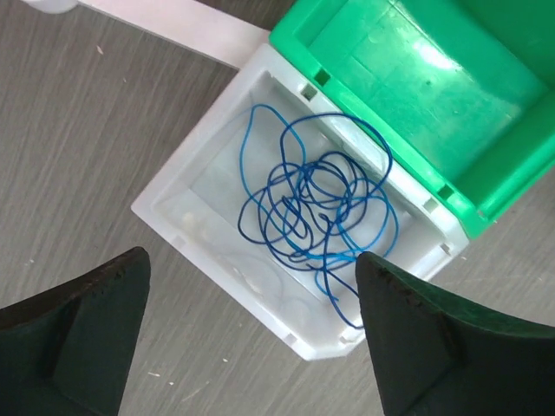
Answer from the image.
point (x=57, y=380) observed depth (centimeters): 7.8
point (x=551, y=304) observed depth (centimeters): 29.5
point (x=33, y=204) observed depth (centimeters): 29.7
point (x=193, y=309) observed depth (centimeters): 31.0
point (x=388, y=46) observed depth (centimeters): 25.9
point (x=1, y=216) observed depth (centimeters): 30.1
